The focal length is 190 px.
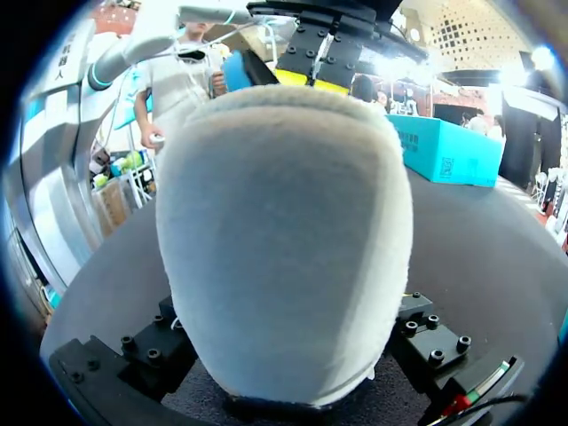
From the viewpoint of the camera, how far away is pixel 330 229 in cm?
3.7

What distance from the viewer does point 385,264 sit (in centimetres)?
4.1

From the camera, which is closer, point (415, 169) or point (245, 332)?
point (245, 332)

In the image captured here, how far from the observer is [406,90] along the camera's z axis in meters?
3.22

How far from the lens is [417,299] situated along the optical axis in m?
0.07

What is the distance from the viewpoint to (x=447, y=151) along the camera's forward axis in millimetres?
285

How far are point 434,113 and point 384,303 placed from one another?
20.365 feet

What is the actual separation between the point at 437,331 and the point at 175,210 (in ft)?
0.32

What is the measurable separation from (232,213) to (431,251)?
20.2cm

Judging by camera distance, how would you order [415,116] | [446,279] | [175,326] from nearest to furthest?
[175,326]
[446,279]
[415,116]

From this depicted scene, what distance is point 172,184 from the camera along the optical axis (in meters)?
0.04

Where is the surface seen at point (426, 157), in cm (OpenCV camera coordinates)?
(29.5, -13.9, 33.3)

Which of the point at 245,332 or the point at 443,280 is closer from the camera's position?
the point at 245,332

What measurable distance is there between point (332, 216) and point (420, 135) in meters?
0.46

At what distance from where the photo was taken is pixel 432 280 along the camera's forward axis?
127mm

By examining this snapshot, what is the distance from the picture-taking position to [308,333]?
0.125 ft

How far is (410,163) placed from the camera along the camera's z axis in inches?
15.97

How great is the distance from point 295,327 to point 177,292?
3.5 cm

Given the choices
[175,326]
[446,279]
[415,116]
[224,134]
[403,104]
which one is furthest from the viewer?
[403,104]

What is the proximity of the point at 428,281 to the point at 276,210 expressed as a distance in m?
0.16

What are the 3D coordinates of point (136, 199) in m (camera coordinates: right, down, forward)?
(-1.588, -0.191, 1.339)

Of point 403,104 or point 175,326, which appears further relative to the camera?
point 403,104

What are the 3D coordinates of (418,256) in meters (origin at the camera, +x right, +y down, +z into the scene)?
(0.121, 0.038, 0.155)
